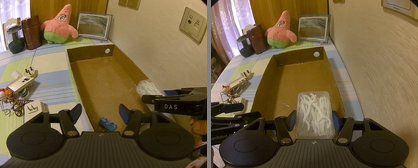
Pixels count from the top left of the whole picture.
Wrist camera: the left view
Prompt: Report the depth value at the blue binder clip located at x=107, y=123.
Response: Its depth is about 21.7 cm.

Prompt: Checking: how far is the cardboard box located at x=130, y=67 from my camera right now?
Response: The camera is 35.0 cm from the cardboard box located at x=130, y=67.

Prompt: Which one is deeper in the image, the point at x=114, y=22 or the point at x=48, y=55?
Response: The more distant is the point at x=114, y=22.

Prompt: Does the point at x=40, y=12 or the point at x=91, y=101 sit farther from the camera?
Response: It would be the point at x=40, y=12.

Prompt: How far is it from the point at x=91, y=101 over to the blue binder clip located at x=107, y=123?
Response: Around 8.9 cm.

Prompt: Which is closer: the point at x=154, y=93, the point at x=86, y=42?
Response: The point at x=154, y=93 is closer to the camera.

